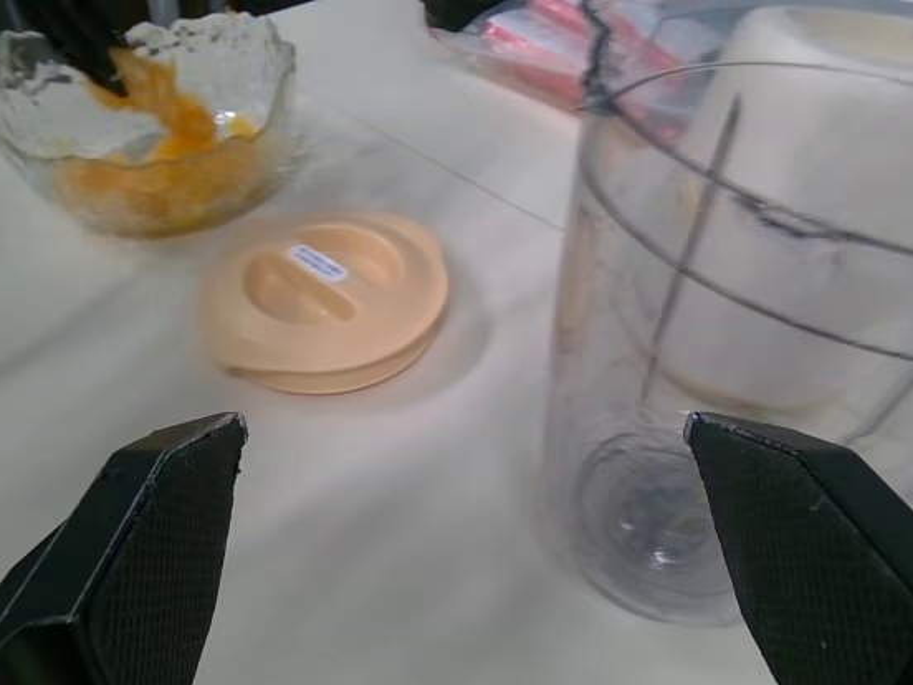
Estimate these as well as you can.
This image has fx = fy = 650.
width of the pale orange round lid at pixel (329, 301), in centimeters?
I'd estimate 12.2 centimeters.
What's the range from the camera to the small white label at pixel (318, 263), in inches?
Approximately 13.2 inches.
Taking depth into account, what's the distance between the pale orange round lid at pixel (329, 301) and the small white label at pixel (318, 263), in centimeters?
I get 2.4 centimeters.
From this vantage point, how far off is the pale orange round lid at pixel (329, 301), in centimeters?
32.7 centimeters, roughly.
